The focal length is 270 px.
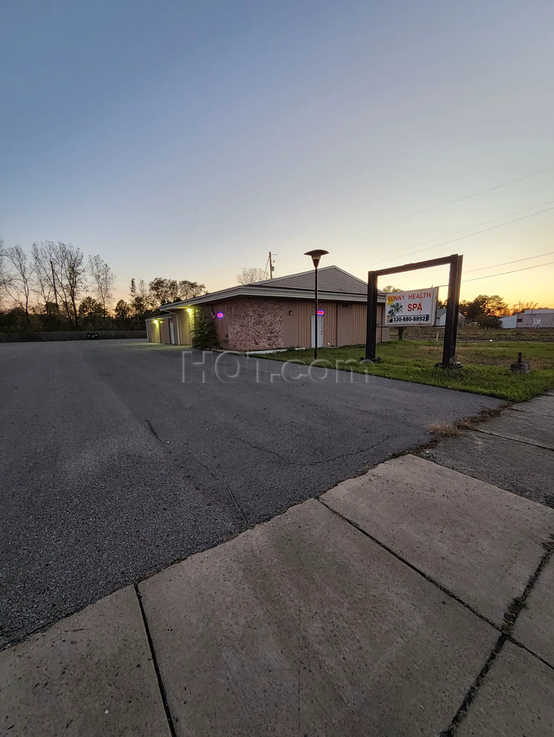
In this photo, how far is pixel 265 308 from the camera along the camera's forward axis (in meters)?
14.1

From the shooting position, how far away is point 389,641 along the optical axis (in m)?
1.23

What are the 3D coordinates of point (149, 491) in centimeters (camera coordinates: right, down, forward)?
(-116, 112, 248)

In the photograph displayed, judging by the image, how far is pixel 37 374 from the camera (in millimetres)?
9031

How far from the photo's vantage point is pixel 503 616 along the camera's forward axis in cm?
135

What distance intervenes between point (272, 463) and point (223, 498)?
0.74 meters

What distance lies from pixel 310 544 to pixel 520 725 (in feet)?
3.54

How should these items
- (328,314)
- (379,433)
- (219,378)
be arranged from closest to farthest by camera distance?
(379,433)
(219,378)
(328,314)

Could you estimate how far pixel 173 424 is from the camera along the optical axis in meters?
4.22

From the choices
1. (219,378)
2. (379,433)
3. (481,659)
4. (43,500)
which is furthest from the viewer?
(219,378)

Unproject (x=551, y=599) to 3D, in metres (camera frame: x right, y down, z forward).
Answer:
(1.45, 1.22, 1.44)

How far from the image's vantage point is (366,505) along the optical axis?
220 centimetres

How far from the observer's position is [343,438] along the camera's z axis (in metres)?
3.56

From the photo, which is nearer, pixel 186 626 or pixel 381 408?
pixel 186 626

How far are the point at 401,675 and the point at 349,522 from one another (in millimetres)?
915

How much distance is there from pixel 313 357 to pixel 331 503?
9796 millimetres

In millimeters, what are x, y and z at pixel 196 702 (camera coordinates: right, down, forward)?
(-302, 1256, 1026)

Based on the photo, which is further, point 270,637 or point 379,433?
point 379,433

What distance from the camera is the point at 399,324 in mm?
9430

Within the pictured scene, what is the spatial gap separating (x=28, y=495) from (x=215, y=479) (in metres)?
1.64

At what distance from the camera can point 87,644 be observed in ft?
4.05

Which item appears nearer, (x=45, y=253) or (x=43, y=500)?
(x=43, y=500)

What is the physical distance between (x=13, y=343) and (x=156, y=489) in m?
46.6
